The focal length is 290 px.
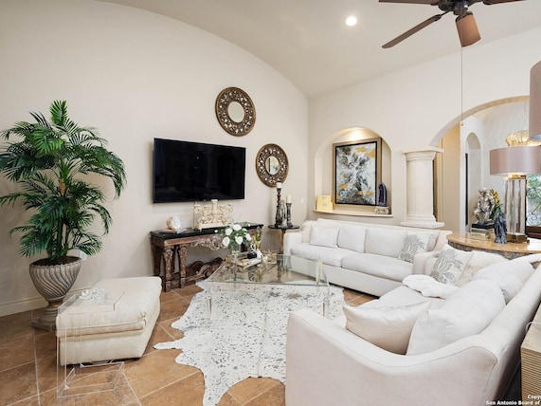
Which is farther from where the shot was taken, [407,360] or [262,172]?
[262,172]

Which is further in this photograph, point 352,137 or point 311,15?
point 352,137

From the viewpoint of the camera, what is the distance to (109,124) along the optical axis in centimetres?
359

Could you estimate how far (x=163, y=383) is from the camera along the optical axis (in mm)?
1910

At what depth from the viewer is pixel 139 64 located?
3827mm

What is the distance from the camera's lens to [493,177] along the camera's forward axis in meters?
6.20

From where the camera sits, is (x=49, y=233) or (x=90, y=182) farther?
(x=90, y=182)

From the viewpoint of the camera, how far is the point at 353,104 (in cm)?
521

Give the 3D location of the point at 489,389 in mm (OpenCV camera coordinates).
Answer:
(685, 583, 911)

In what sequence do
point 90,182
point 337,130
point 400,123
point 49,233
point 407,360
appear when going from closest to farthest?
point 407,360 → point 49,233 → point 90,182 → point 400,123 → point 337,130

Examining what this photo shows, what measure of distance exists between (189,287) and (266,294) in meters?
1.09

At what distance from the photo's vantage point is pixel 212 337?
251 cm

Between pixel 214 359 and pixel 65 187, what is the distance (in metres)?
2.18

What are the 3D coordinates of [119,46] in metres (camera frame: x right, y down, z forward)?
(-1.96, -2.03, 3.67)

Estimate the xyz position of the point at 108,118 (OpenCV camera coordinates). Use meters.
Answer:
(-2.06, -1.08, 3.58)

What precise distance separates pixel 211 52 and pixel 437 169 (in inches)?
180

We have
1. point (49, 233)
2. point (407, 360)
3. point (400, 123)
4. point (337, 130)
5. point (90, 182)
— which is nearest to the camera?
point (407, 360)

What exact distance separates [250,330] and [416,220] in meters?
3.14

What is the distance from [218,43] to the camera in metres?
4.62

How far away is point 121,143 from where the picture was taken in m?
3.69

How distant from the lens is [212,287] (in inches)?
108

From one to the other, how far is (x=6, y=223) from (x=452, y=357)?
399 cm

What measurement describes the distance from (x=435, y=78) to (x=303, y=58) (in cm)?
205
